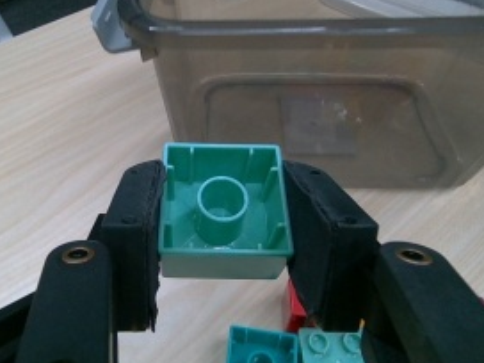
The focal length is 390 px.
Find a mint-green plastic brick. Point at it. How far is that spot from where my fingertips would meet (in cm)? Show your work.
Where the fingertips would meet: at (221, 200), depth ≈ 11.4 cm
Mint-green plastic brick: at (223, 235), depth ≈ 9.6 cm
Ahead = object depth - fingertip depth = 9.6 - 11.4 = -1.8 cm
Right of the fingertips ≈ -0.1 cm
Down from the fingertips ≈ 0.8 cm
Distance = sqrt(ahead^2 + right^2 + down^2) = sqrt((-1.8)^2 + (-0.1)^2 + 0.8^2) = 2.0 cm
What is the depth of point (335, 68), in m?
0.178
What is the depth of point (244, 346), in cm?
18.5
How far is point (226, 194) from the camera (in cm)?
10.2
